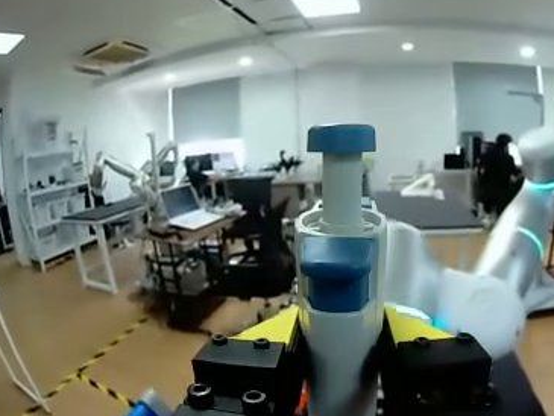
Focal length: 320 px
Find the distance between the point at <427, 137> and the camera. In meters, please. ~4.637m
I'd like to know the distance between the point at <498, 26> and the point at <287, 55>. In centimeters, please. ~290.3cm
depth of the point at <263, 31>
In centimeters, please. ~347.3cm
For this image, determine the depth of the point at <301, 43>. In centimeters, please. ~370.0cm
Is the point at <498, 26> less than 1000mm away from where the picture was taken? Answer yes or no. no
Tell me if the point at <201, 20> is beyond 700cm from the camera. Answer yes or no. no
